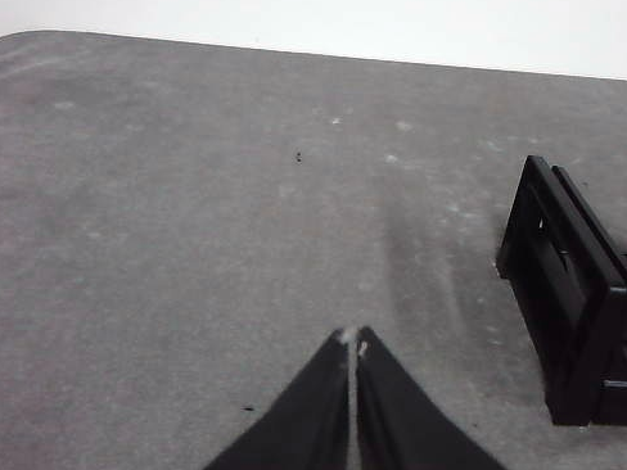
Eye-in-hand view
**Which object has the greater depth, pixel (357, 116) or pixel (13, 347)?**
pixel (357, 116)

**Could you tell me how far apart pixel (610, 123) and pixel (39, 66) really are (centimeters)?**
58 centimetres

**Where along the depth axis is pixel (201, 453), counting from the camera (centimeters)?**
24 centimetres

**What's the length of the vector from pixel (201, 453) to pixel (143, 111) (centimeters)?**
36 centimetres

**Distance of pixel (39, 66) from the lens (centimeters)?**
60 centimetres

